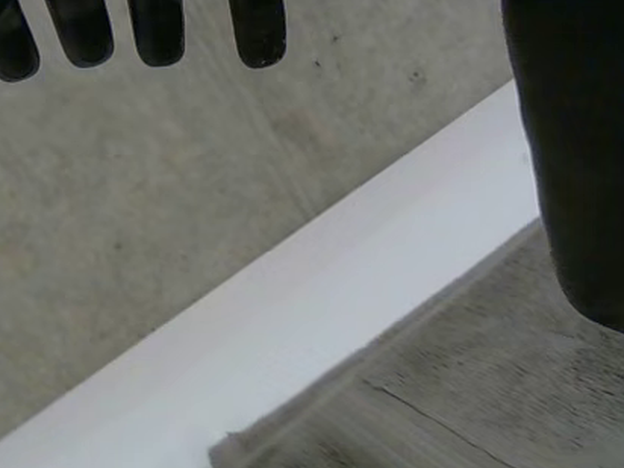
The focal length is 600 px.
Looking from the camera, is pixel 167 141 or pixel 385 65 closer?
pixel 167 141

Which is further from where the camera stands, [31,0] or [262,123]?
[262,123]

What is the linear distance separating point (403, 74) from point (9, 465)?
0.61 meters

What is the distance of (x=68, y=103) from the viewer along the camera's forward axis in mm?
598

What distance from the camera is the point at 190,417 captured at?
40.8 centimetres

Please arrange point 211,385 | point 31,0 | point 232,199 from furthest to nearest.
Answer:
point 232,199 > point 31,0 > point 211,385

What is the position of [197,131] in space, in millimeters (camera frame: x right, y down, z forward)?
(-128, -115, 655)

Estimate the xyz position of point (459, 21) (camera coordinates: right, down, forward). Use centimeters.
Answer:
(19.0, -27.5, 78.4)

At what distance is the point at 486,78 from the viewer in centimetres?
80.7

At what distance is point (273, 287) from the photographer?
573 mm

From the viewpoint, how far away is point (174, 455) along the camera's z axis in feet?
1.21

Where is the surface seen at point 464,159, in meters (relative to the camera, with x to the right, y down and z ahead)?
(0.155, -0.076, 0.624)

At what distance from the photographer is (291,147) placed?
2.304 feet

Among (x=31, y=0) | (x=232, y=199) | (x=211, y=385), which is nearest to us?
(x=211, y=385)

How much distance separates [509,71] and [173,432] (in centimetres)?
66.0

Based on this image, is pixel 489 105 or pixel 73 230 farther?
pixel 489 105

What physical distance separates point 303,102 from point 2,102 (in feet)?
1.08

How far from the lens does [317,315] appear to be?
46.2 centimetres

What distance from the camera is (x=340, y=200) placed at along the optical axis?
28.68 inches

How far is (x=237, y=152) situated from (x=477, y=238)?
324mm

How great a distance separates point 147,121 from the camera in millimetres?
632

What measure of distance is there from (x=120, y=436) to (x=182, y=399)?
0.175 feet

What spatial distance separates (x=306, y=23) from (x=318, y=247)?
275 millimetres
